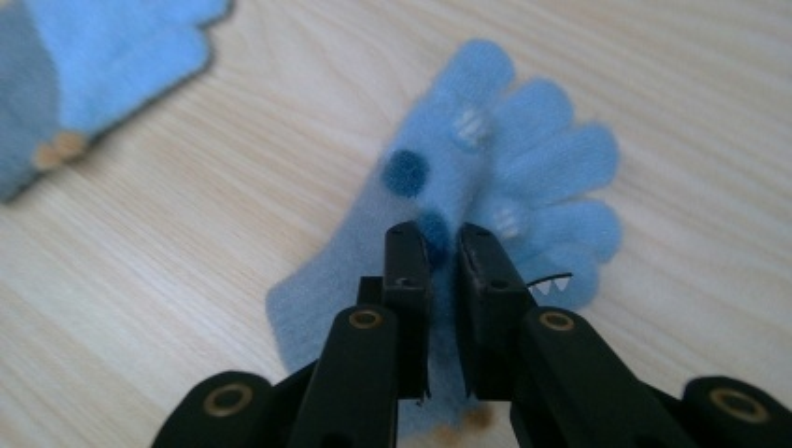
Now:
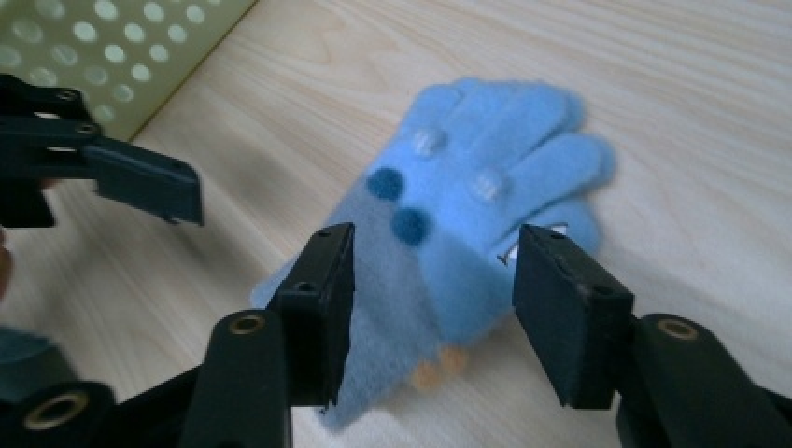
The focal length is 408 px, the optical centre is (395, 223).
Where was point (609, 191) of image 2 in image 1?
[223, 25]
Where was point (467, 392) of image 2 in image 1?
[96, 189]
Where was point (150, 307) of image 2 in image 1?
out of view
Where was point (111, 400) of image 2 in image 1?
on the gripper
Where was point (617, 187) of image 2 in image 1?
[229, 22]
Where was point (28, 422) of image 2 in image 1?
on the gripper
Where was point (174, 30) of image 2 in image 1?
out of view
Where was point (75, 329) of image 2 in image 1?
out of view
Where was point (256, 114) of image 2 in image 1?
out of view
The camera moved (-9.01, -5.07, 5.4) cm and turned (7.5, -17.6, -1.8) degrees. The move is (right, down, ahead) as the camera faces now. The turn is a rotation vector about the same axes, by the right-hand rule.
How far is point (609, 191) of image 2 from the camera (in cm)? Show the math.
Match in image 1: (223, 25)
Lens distortion: small
Corrected for the turn = (223, 25) rotated by (-7.5, 17.6, 1.8) degrees = (367, 96)
Disparity in x = 367 - 609 = -242 px
Pixels from centre = 367 - 395 = -28 px
Depth = (focal length * move right - pixels from centre * move ahead) / disparity = (408 * (-9.01) - (-28) * 5.4) / (-242) = (-3676.08 - (-151.2)) / (-242) = -3524.88 / (-242) = 14.6 cm
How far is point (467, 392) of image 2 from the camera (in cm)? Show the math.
Match in image 1: (96, 189)
Lens distortion: small
Corrected for the turn = (96, 189) rotated by (-7.5, 17.6, 1.8) degrees = (258, 238)
Disparity in x = 258 - 467 = -209 px
Pixels from centre = 258 - 395 = -137 px
Depth = (focal length * move right - pixels from centre * move ahead) / disparity = (408 * (-9.01) - (-137) * 5.4) / (-209) = (-3676.08 - (-739.8)) / (-209) = -2936.28 / (-209) = 14.0 cm
